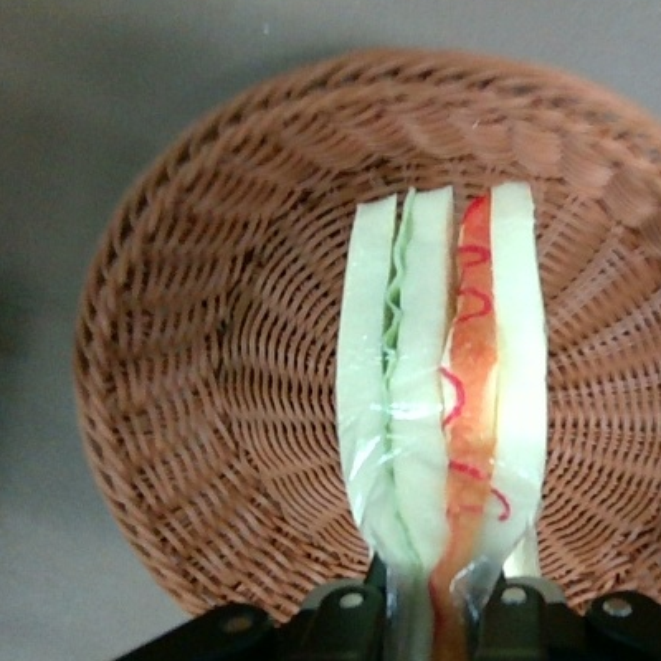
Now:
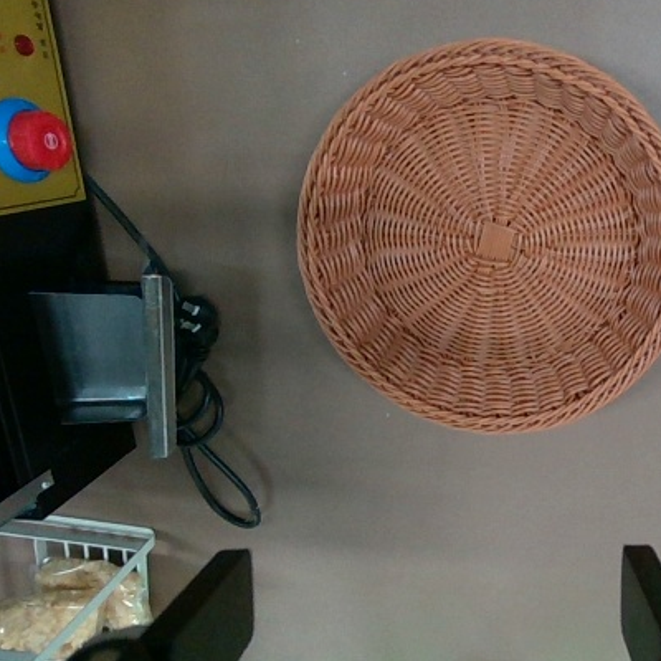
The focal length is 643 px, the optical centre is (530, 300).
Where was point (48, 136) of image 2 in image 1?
out of view
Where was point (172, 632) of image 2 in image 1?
on the gripper
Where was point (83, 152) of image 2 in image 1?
out of view
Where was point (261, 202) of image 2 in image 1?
[60, 202]
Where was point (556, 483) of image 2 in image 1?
out of view
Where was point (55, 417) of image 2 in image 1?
out of view
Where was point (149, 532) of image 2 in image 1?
out of view
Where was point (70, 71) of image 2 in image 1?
out of view
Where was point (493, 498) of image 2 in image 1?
out of view
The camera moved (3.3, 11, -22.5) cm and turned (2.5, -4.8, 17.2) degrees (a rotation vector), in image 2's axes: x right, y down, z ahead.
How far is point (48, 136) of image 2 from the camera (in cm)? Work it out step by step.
Same point in image 1: out of view, so can't triangulate
Estimated depth ≈ 47.1 cm
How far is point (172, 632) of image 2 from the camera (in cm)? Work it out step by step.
Same point in image 1: it moves with the camera, so can't triangulate
Estimated depth ≈ 10.7 cm
